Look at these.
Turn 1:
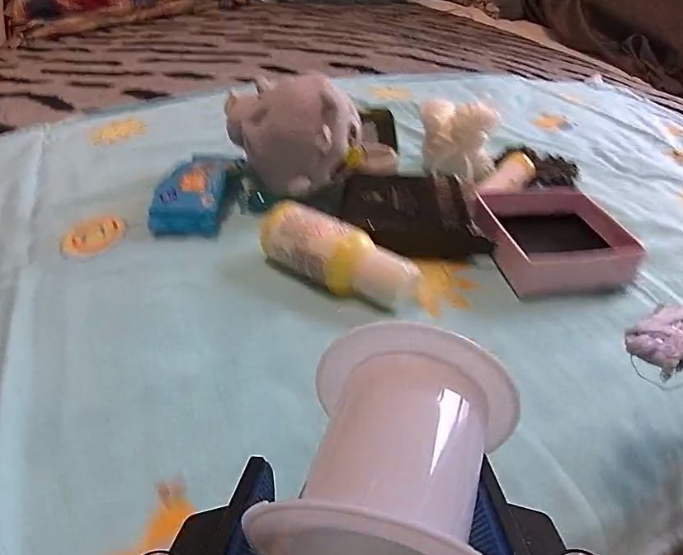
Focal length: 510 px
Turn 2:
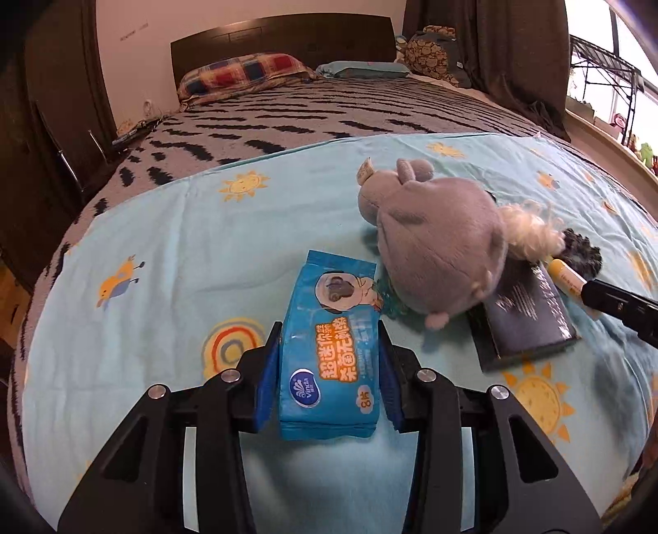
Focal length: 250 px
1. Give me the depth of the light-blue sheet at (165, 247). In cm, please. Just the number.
21.4
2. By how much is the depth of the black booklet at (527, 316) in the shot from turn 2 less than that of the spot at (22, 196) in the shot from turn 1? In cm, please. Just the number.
21.9
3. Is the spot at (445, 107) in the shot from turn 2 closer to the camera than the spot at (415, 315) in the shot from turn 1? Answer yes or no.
no
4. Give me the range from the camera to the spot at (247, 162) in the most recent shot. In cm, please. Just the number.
33.4
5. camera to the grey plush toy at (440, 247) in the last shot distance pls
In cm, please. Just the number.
11.2
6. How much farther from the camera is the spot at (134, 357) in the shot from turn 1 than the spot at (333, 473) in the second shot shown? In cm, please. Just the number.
11.2
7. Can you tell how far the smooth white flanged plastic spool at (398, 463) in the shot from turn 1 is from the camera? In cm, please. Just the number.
8.5
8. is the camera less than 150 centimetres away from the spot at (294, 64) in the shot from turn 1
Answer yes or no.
yes
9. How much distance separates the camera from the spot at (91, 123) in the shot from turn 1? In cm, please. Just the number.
47.8
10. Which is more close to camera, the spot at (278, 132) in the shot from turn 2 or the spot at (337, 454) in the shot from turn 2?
spot at (337, 454) in the shot from turn 2
